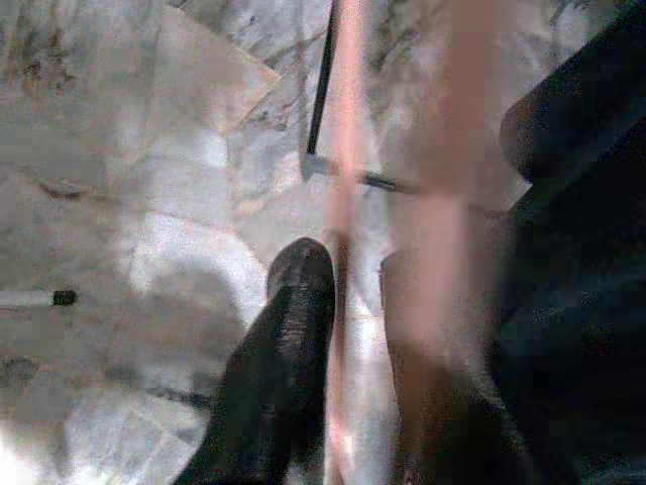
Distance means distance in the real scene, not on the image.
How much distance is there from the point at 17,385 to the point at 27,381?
0.57 inches

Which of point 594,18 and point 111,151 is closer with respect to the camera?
point 111,151

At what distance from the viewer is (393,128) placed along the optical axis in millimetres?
823

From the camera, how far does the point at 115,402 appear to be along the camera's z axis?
0.632 meters

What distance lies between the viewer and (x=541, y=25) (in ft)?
3.079

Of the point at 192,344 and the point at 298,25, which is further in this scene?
the point at 298,25

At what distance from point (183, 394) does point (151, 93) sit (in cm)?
56.5

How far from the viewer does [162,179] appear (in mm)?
747

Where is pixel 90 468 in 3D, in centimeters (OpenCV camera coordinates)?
(-34.5, 33.8, 60.3)

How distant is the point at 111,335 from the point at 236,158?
0.375 meters

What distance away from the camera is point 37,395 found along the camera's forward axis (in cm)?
62.3

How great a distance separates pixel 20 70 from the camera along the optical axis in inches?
31.06

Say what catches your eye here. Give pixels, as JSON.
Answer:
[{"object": "blurred pink bar", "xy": [343, 192]}]

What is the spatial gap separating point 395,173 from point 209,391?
512 mm

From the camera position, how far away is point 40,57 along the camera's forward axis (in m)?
0.800

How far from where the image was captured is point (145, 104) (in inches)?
31.12

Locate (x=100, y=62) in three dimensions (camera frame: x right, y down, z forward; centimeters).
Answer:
(-44.6, -35.3, 81.0)
